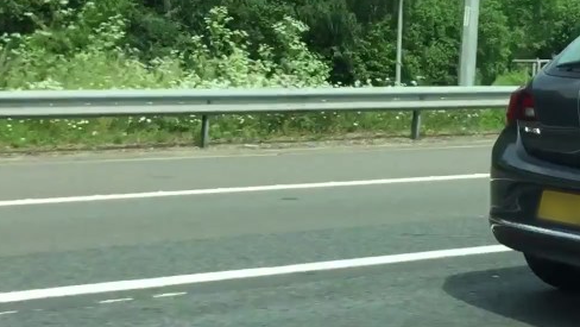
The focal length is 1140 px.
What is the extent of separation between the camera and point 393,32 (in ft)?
35.4

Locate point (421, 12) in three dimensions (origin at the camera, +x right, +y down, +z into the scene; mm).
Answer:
(1217, -1399, 10489)

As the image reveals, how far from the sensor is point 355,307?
5755 millimetres

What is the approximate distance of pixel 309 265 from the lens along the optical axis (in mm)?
6779

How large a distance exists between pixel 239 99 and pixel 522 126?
7608 millimetres

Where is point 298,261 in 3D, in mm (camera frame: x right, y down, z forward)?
(55, 591, 6910)

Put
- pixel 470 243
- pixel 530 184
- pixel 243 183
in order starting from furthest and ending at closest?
pixel 243 183
pixel 470 243
pixel 530 184

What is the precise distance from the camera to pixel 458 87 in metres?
12.9

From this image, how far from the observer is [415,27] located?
10788mm

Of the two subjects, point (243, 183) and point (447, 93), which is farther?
point (447, 93)

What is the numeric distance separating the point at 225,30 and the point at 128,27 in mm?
1455

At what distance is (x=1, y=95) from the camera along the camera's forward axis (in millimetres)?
11687

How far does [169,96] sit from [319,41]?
7.06ft

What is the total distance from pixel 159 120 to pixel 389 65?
2825 millimetres

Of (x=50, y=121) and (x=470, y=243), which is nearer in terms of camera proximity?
(x=470, y=243)

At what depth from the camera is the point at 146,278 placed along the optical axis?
6.37m

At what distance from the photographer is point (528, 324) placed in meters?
5.41

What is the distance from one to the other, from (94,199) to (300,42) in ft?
10.5

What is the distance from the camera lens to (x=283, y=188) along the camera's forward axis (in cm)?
1004

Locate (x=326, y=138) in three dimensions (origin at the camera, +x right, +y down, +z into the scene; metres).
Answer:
(0.44, -0.30, 13.87)

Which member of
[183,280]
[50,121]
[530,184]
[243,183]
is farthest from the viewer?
[50,121]

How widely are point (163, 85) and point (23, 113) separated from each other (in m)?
1.65

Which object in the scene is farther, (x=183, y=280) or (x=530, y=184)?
(x=183, y=280)
